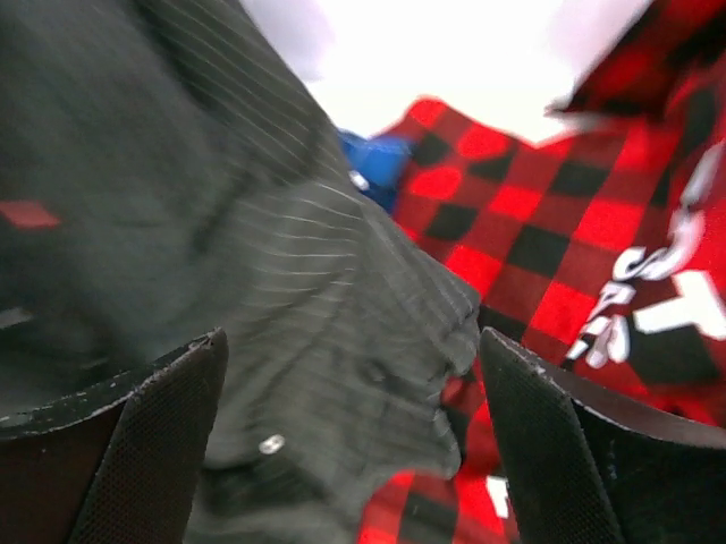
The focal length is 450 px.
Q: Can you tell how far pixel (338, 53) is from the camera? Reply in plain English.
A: Approximately 0.487 metres.
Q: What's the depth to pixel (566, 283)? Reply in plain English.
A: The camera is 0.322 metres from pixel (566, 283).
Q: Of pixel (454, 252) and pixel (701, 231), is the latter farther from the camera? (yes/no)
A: no
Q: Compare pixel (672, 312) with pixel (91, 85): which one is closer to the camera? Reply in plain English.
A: Going with pixel (672, 312).
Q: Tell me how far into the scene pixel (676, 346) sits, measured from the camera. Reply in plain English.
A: Maybe 0.206 metres.
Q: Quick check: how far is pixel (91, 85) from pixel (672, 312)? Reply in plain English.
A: Around 0.326 metres.
